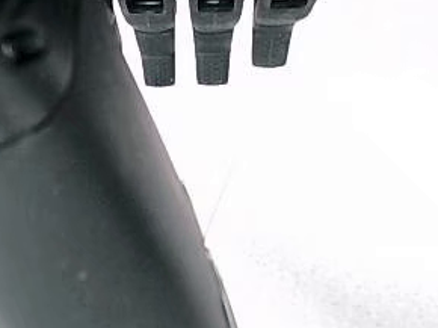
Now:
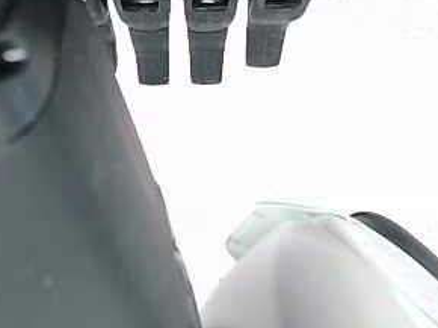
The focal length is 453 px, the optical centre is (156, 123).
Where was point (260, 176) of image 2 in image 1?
[378, 136]
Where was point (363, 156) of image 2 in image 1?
out of view
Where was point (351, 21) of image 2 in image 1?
out of view
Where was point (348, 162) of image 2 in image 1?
out of view
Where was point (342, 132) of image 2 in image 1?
out of view
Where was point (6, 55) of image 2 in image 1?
moved
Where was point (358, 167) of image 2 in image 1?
out of view
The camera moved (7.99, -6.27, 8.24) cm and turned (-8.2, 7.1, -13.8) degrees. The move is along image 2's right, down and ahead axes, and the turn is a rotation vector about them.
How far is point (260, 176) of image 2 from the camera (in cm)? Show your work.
Same point in image 1: (378, 136)
Lens distortion: small
Without the rotation = (378, 136) rotated by (8.2, -7.1, 13.8) degrees = (311, 116)
Shift in y = 116 − 176 = -60 px
Pixels from centre = 116 − 123 = -7 px
Depth = (focal length × move down − pixels from centre × move ahead) / shift = (453 × (-6.27) − (-7) × 8.24) / (-60) = (-2840.31 − (-57.68)) / (-60) = -2782.63 / (-60) = 46.4 cm
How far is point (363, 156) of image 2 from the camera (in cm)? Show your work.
Same point in image 1: out of view, so can't triangulate
Depth ≈ 42.4 cm
